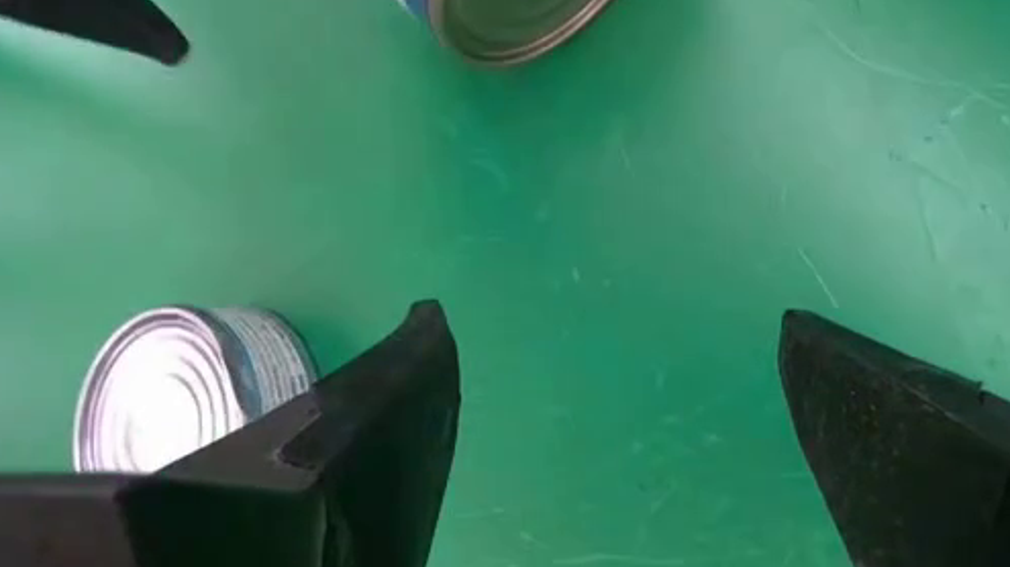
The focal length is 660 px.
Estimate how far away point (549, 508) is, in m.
0.198
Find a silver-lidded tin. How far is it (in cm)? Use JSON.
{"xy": [196, 370], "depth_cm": 21.9}
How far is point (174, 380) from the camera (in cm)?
22.1
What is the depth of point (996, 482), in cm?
6.1
